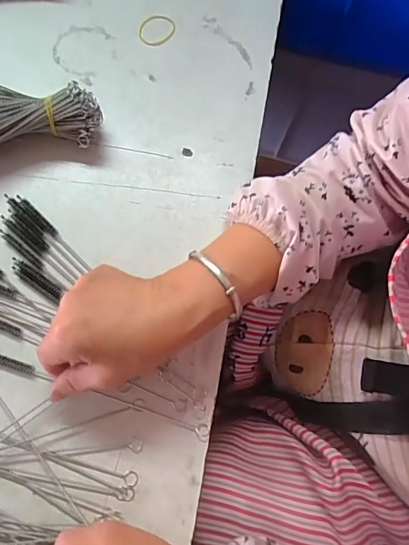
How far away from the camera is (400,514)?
13.88 inches

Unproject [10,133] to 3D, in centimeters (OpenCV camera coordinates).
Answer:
(-17.7, -12.6, 35.8)

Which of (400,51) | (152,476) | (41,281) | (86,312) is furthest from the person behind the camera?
(400,51)

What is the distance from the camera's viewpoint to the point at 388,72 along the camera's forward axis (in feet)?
1.858

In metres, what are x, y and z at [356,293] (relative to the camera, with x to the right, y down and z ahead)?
(0.128, 0.017, 0.379)

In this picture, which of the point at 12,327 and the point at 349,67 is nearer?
the point at 12,327

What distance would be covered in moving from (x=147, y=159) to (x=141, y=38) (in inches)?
5.95

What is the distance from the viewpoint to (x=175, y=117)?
411mm

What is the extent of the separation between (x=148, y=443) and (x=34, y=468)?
86 mm

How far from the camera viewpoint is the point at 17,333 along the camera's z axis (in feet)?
1.085

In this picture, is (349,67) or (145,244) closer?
(145,244)

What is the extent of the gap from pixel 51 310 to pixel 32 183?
12.4 cm

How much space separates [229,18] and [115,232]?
0.280 m

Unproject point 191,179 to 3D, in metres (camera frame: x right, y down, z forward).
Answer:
(-0.015, -0.089, 0.396)

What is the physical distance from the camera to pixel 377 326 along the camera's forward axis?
14.49 inches

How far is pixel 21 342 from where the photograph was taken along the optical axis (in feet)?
1.078

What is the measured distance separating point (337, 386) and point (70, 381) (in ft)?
0.710

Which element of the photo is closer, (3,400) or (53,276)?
(3,400)

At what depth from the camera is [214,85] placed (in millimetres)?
432

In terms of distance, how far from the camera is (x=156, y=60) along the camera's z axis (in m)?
0.434

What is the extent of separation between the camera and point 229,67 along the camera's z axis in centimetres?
44.3

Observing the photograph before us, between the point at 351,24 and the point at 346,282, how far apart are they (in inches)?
13.31

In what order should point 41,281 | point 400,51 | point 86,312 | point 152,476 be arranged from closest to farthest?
point 86,312 < point 152,476 < point 41,281 < point 400,51
